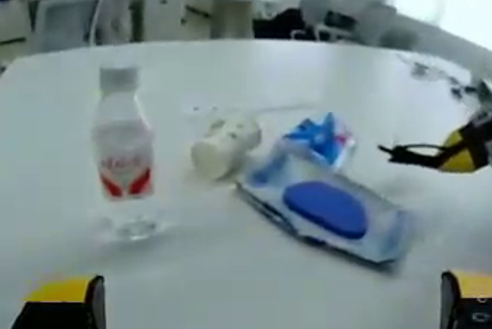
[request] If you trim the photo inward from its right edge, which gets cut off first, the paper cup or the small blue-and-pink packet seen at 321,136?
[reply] the small blue-and-pink packet
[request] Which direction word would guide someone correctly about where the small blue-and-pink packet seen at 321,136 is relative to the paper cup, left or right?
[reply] right
